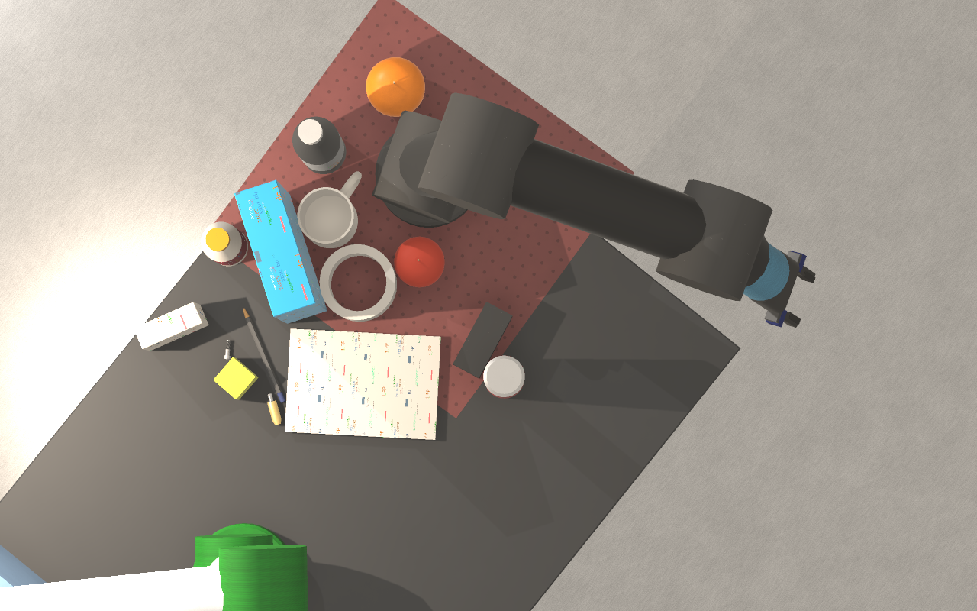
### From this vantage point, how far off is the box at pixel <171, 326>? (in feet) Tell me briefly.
Close to 10.7 ft.

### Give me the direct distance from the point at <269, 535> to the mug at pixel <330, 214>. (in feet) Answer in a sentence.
It comes to 1.5 ft.

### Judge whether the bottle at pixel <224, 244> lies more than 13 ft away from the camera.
No.

